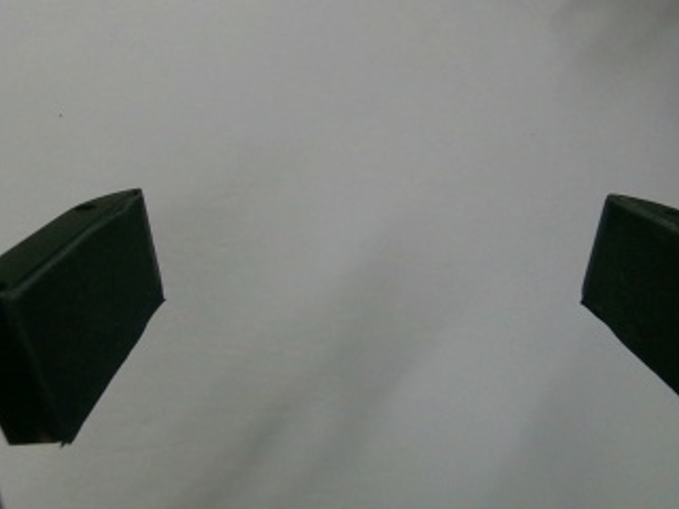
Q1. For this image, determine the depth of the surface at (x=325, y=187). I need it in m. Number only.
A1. 0.21

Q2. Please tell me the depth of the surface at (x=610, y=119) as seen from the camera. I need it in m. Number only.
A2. 0.25

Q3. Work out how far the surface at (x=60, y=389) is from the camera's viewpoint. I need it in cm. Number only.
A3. 7

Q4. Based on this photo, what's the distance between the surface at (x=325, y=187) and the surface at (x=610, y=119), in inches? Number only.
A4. 6

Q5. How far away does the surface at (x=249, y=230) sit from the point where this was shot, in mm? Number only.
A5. 197

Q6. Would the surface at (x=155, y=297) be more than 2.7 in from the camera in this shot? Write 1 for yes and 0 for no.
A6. 1

